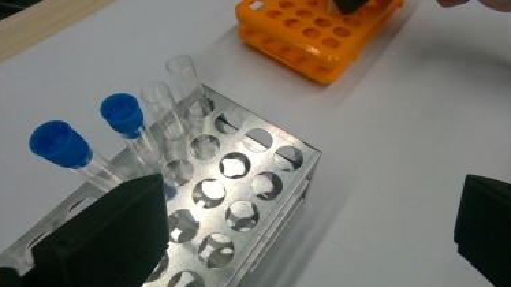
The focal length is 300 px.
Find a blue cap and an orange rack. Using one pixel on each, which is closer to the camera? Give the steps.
Blue cap: at (58, 144), depth ~ 11.9 cm
Orange rack: at (314, 40), depth ~ 28.4 cm
Compare the depths: 11.9 < 28.4
Answer: blue cap
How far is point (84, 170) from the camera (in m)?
0.136
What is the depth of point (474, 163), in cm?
28.9
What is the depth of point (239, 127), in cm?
20.3
